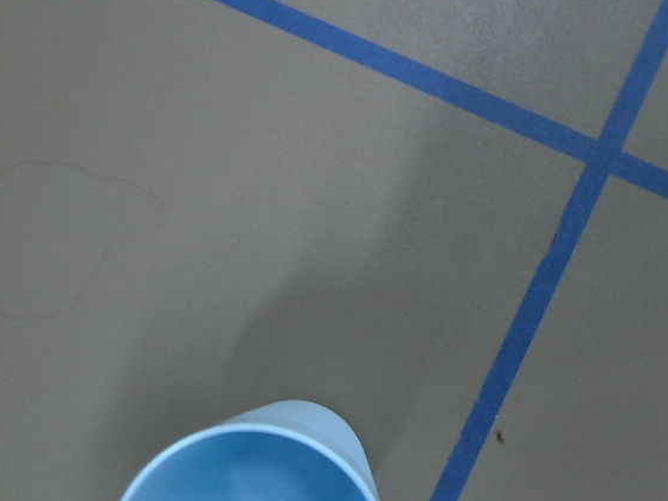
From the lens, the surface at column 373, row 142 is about 0.225 meters away.
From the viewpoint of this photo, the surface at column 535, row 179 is 0.220 meters away.
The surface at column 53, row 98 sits 0.233 meters from the camera.
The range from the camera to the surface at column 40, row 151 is 0.233 meters.
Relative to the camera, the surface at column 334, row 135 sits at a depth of 0.226 meters.
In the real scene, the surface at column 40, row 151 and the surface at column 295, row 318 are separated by 0.130 meters, point to point.
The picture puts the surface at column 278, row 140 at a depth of 0.227 meters.
